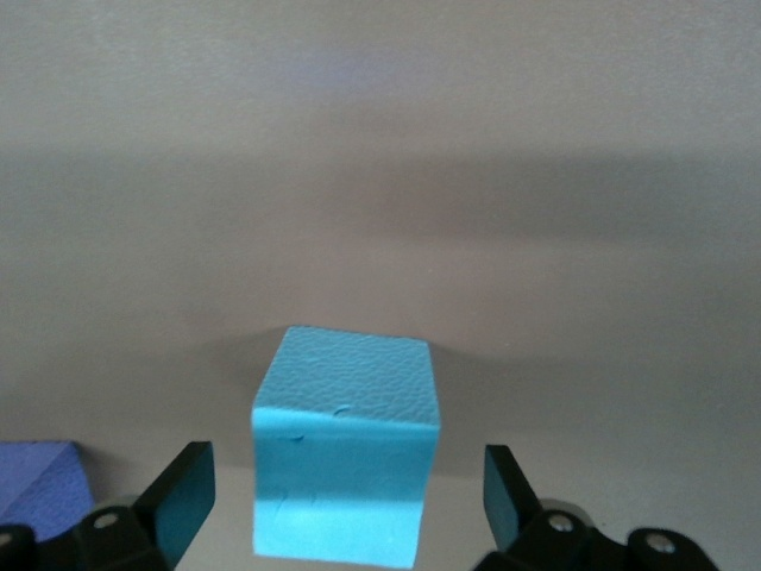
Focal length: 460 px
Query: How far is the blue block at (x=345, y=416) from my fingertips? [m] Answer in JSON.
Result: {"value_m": 0.03}
